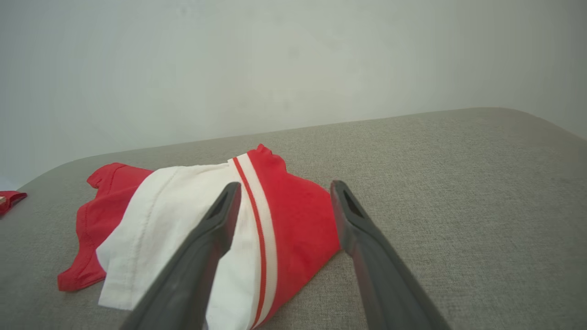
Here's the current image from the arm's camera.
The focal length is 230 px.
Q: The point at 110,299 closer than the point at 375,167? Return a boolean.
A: True
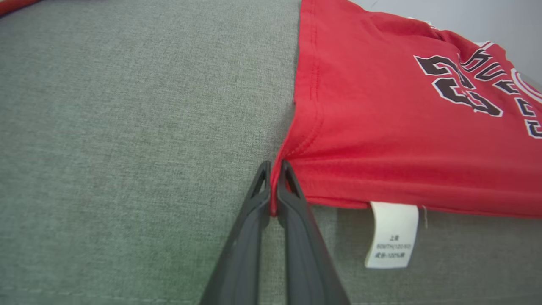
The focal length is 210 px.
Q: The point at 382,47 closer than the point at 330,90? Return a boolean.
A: False
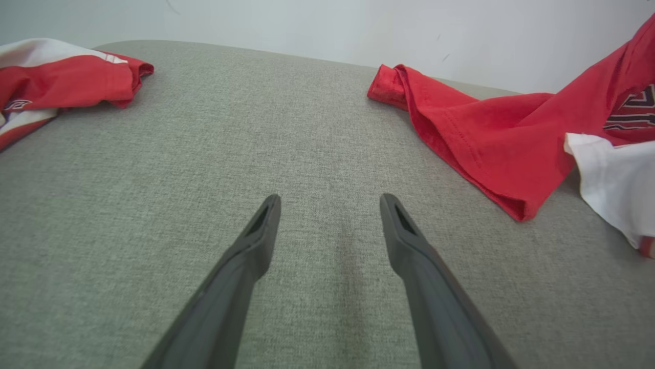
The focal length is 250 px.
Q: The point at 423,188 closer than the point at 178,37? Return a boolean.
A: True
